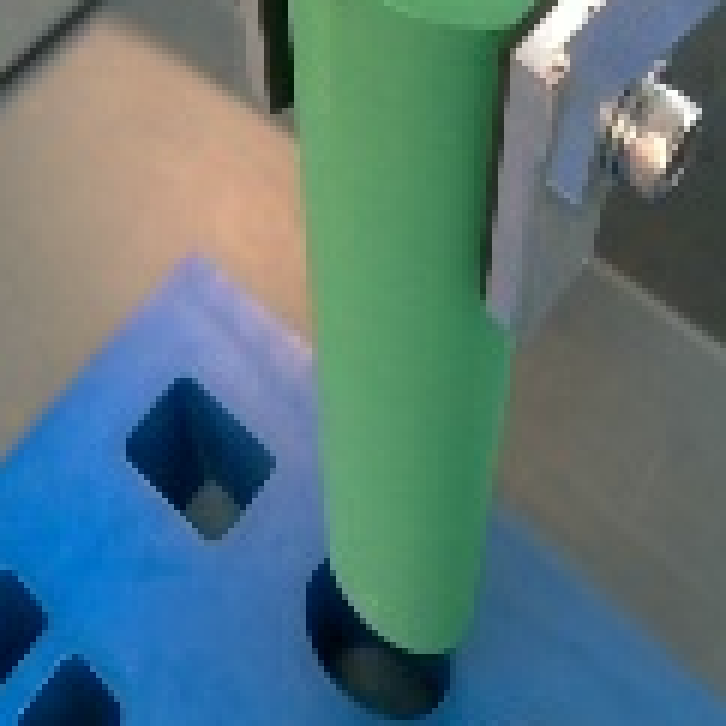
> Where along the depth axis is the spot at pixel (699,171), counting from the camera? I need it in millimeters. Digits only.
337
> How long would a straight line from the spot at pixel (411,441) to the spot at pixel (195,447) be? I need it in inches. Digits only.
6.8
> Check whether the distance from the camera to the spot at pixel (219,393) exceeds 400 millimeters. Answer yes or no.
No.
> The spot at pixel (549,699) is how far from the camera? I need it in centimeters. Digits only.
24.9
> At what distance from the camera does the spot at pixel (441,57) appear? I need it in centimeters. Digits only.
11.6
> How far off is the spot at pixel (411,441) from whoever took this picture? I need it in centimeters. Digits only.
16.5
